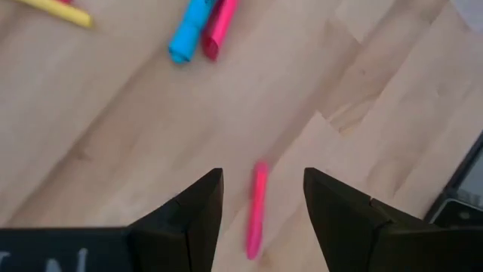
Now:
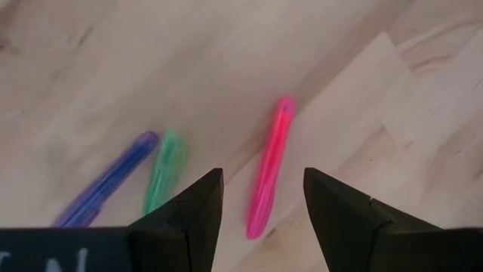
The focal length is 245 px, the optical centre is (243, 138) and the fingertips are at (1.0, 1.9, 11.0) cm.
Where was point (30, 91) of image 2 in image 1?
[97, 183]
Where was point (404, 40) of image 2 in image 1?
[331, 114]
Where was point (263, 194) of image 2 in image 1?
[255, 227]
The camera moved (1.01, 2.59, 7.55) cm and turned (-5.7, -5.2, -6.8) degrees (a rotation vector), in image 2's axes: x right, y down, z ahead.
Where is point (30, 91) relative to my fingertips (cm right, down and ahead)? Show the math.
Match in image 1: (97, 183)
Lens distortion: small
Corrected for the turn = (97, 183) rotated by (5.7, 5.2, 6.8) degrees = (124, 141)
Parallax in x = 124 − 30 = 94 px
Pixels from centre = 124 − 243 = -119 px
Depth = (focal length × move right − pixels from centre × move ahead) ÷ parallax = (245 × 1.01 − (-119) × 7.55) ÷ 94 = (247.45 − (-898.45)) ÷ 94 = 1145.9 ÷ 94 = 12.2 cm
Right of the camera ≈ -10.8 cm
Down from the camera ≈ -2.3 cm
Offset = (right, down, depth) − fingertips = (-10.8, -2.3, 12.2) − (1.0, 1.9, 11.0) = (-11.8, -4.2, 1.2) cm
Is that point where the fingertips would close? no
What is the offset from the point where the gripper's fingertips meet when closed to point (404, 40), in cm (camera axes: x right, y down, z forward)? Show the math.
Match in image 1: (331, 114)
Lens distortion: small
Corrected for the turn = (331, 114) rotated by (5.7, 5.2, 6.8) degrees = (362, 100)
Parallax in y = 100 − 40 = 60 px
Pixels from centre = 100 − 138 = -38 px
Depth = (focal length × move down − pixels from centre × move ahead) ÷ parallax = (245 × 2.59 − (-38) × 7.55) ÷ 60 = (634.55 − (-286.9)) ÷ 60 = 921.45 ÷ 60 = 15.4 cm
Right of the camera ≈ 10.3 cm
Down from the camera ≈ -6.2 cm
Offset = (right, down, depth) − fingertips = (10.3, -6.2, 15.4) − (1.0, 1.9, 11.0) = (9.3, -8.1, 4.4) cm
Is that point where the fingertips would close? no
